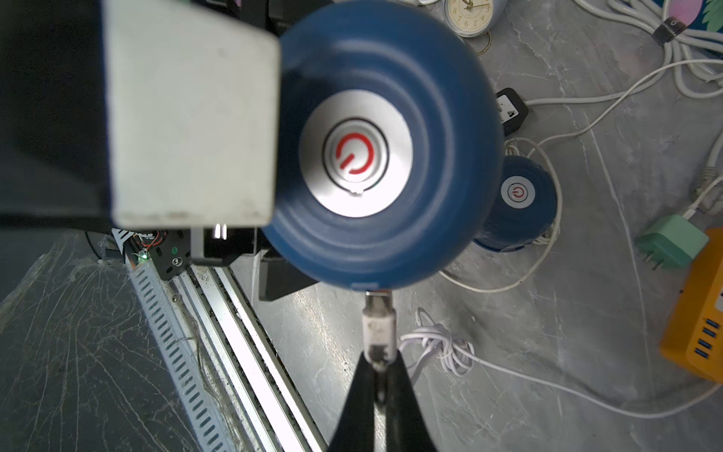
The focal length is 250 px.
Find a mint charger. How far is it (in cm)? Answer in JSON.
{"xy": [671, 241], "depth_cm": 28.2}
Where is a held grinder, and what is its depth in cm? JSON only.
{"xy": [383, 148], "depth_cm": 6.6}
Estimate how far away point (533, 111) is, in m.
0.37
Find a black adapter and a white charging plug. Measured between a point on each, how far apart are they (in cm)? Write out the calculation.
Black adapter: at (508, 112), depth ≈ 34.3 cm
White charging plug: at (377, 324), depth ≈ 8.0 cm
Difference in the image plane ≈ 24.7 cm
Depth difference = 34.3 − 8.0 = 26.3 cm
Straight-line distance = √(difference in the image plane² + depth difference²) = √(24.7² + 26.3²) = 36.1 cm
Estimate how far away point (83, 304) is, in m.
0.40
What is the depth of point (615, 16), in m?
0.38
